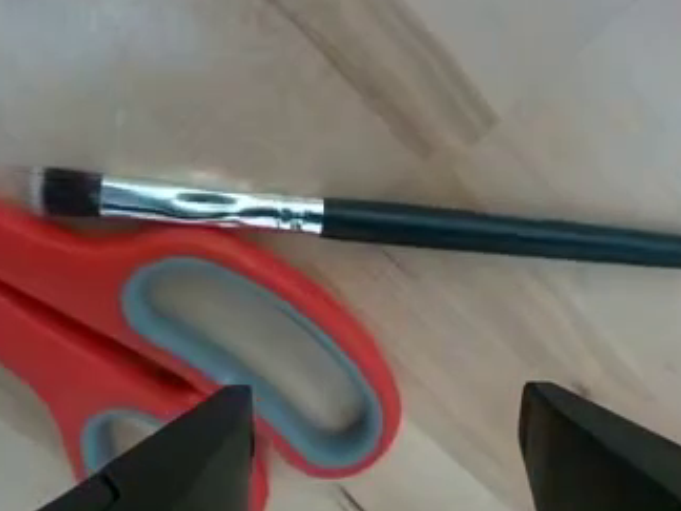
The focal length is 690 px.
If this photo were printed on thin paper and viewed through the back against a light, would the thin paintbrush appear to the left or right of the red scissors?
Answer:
left
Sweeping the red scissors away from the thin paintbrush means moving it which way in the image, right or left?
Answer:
left
